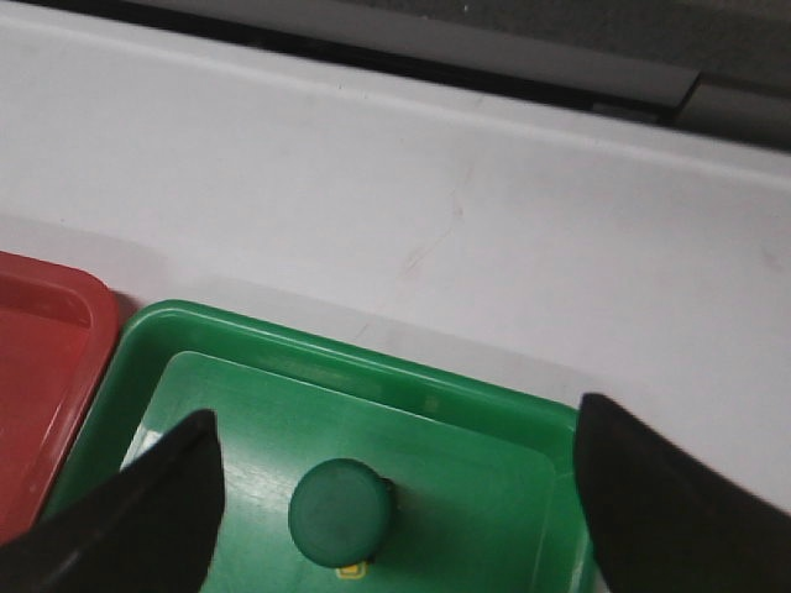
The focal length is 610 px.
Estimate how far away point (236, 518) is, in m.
0.299
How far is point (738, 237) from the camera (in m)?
0.348
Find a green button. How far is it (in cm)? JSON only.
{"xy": [341, 503], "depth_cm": 22.6}
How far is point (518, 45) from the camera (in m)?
0.354
